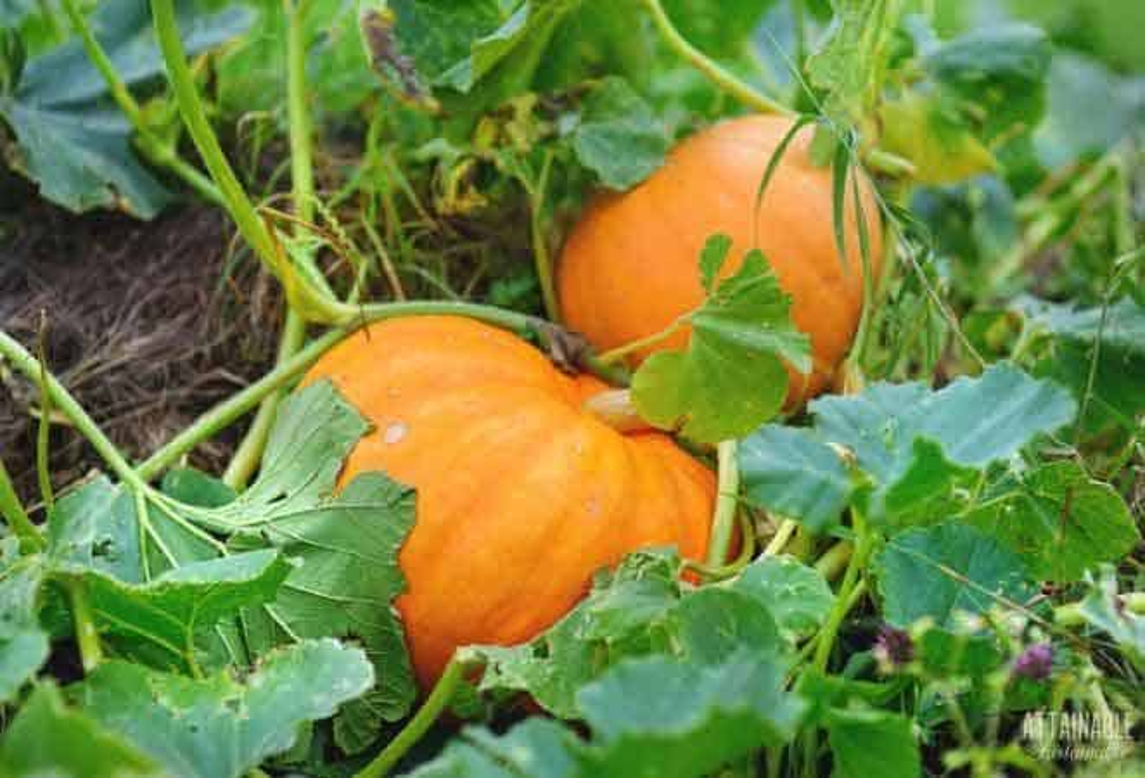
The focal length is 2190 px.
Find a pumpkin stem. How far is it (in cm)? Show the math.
Position in the image: (616, 410)
Opposite edges: (588, 398), (654, 427)
Size in the image = √((654 - 588)² + (427 - 398)²) = 72 px
Physical size ≈ 4.8 cm
Depth = focal length × physical size / size in the image = 2190 × 4.8 / 72 = 146.0 cm
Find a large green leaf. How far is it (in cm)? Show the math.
Position in the image: (900, 446)
Opposite edges: (748, 488), (1073, 401)
Size in the image = √((1073 - 748)² + (488 - 401)²) = 336 px
Physical size ≈ 17.9 cm
Depth = focal length × physical size / size in the image = 2190 × 17.9 / 336 = 116.7 cm
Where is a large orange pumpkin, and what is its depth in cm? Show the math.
Position in the image: (505, 479)
Opposite edges: (343, 341), (703, 555)
Size in the image = √((703 - 343)² + (555 - 341)²) = 419 px
Physical size ≈ 26.6 cm
Depth = focal length × physical size / size in the image = 2190 × 26.6 / 419 = 139.0 cm
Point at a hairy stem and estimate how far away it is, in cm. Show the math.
Position in the image: (236, 407)
Opposite edges: (139, 474), (345, 331)
Size in the image = √((345 - 139)² + (474 - 331)²) = 251 px
Physical size ≈ 16.7 cm
Depth = focal length × physical size / size in the image = 2190 × 16.7 / 251 = 145.7 cm
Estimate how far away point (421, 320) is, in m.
1.497
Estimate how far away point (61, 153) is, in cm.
163.7
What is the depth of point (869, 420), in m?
1.195
